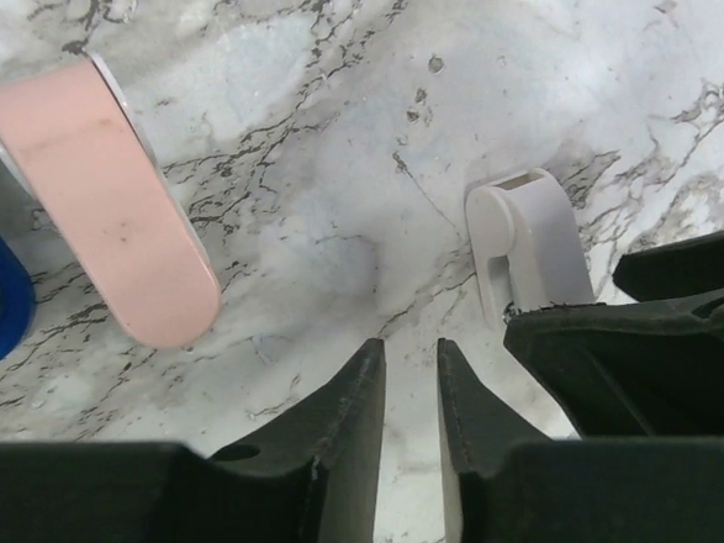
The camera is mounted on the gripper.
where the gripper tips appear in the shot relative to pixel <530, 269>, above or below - below
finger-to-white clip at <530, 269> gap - 5.8 centimeters
